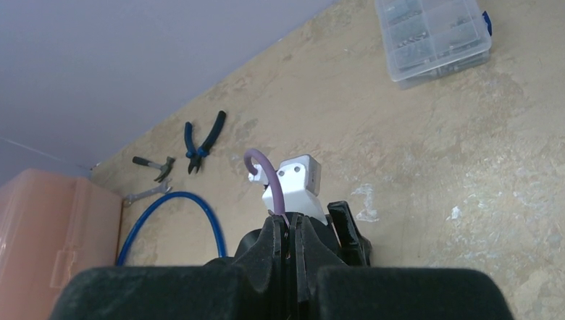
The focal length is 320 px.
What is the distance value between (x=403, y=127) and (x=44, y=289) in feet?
2.24

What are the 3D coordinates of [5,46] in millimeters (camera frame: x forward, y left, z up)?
(630, 540, 221)

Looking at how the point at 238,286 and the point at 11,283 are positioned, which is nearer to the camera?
the point at 238,286

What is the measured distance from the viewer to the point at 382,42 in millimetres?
547

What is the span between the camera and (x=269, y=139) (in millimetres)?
605

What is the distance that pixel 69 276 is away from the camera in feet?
1.99

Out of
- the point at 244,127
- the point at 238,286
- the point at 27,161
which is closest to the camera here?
the point at 238,286

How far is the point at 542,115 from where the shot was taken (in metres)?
0.37

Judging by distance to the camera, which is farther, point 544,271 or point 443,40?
point 443,40

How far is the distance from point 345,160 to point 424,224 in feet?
0.51

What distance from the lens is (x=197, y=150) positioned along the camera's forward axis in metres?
0.68

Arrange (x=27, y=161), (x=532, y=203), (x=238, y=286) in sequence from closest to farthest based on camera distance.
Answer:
(x=238, y=286), (x=532, y=203), (x=27, y=161)

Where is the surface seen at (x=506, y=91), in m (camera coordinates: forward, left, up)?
(0.402, -0.296, 0.091)

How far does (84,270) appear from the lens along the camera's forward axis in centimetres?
63.8

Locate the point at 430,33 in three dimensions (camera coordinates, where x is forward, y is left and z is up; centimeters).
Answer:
(45.9, -22.1, 18.8)

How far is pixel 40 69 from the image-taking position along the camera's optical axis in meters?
0.68

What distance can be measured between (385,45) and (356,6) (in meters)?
0.17

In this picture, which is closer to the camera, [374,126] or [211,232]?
[374,126]

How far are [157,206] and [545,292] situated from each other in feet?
2.25

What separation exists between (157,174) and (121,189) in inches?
5.74

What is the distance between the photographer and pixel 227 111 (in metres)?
0.71

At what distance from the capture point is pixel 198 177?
67.8 centimetres

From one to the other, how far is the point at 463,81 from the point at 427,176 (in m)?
0.15
